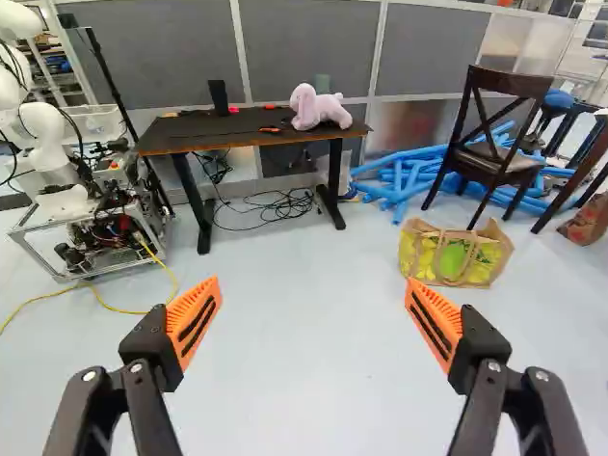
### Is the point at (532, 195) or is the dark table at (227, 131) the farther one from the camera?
the point at (532, 195)

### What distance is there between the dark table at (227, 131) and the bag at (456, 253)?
roughly 50.8in

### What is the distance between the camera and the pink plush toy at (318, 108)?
roughly 43.8in

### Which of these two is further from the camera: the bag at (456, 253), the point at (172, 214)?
the point at (172, 214)

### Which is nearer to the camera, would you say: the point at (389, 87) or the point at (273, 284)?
the point at (273, 284)

